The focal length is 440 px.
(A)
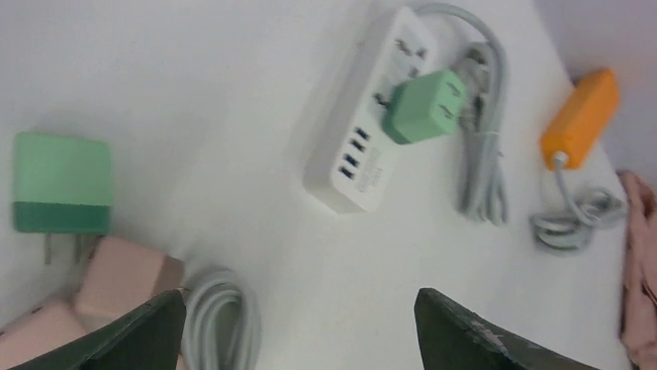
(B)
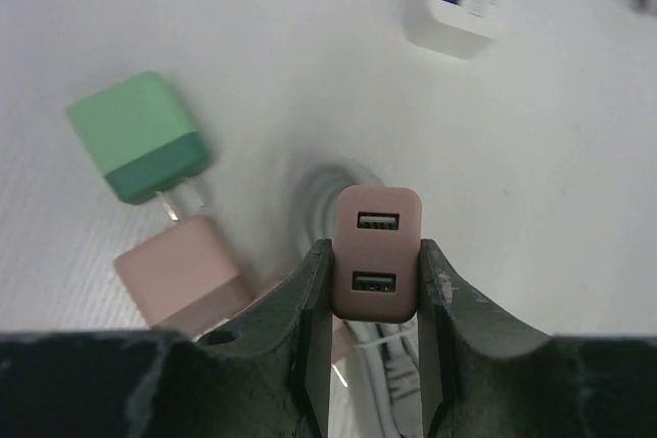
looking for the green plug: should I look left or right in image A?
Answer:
right
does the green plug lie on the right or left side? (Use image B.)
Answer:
left
